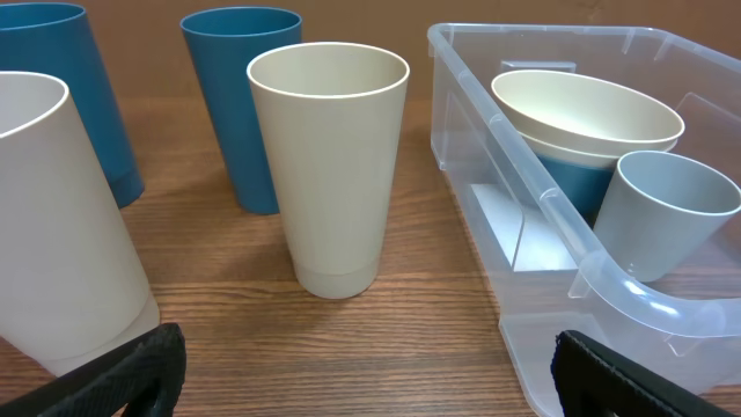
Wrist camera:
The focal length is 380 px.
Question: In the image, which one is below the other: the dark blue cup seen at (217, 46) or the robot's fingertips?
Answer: the robot's fingertips

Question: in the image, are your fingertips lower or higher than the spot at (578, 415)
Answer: higher

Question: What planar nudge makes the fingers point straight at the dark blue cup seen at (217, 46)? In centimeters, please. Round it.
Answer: left: 11 centimeters / up: 6 centimeters

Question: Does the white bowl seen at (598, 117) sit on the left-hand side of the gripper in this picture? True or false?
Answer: false

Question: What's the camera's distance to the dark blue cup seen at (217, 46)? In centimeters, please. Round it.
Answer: 26 centimeters

